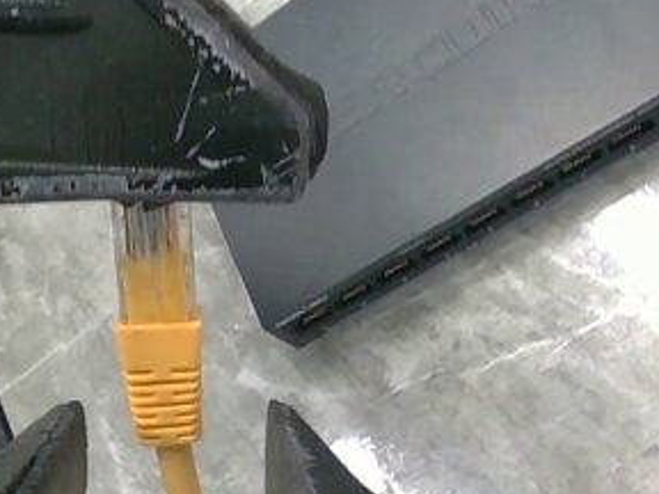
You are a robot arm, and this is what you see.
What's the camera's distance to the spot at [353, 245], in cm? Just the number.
26.6
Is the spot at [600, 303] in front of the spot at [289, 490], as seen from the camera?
Nope
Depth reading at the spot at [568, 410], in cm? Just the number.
25.2
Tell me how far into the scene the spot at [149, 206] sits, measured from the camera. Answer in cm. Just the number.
12.6
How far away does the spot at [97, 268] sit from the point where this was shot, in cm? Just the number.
33.4
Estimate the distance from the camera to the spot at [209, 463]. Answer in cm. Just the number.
28.9
